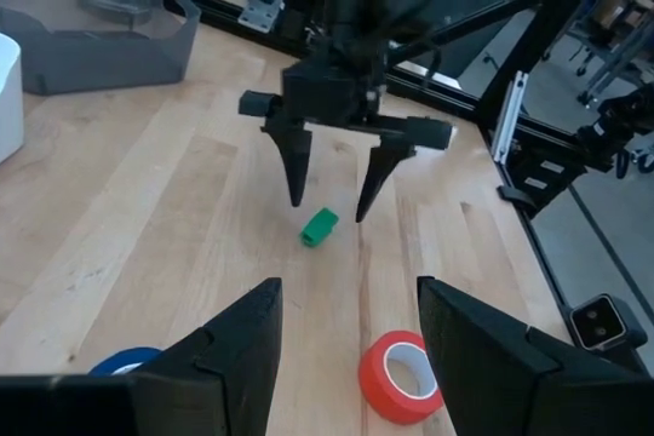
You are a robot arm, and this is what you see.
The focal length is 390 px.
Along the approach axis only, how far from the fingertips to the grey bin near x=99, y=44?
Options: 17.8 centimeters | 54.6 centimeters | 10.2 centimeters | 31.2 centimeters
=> 31.2 centimeters
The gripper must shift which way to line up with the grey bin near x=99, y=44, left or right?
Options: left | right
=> left
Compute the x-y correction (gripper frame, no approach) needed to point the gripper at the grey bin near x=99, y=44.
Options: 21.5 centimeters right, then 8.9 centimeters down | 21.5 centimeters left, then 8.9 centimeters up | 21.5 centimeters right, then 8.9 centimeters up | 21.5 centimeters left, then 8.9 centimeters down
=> 21.5 centimeters left, then 8.9 centimeters up
